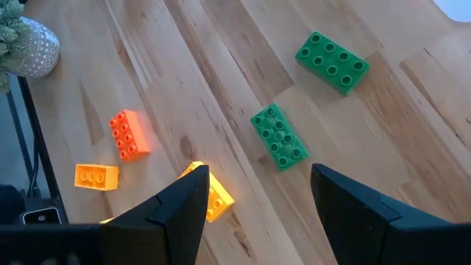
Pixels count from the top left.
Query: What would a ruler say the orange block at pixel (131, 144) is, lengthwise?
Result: 2.6 inches.
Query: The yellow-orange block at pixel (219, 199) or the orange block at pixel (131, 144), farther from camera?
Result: The orange block.
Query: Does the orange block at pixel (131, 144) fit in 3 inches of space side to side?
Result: Yep.
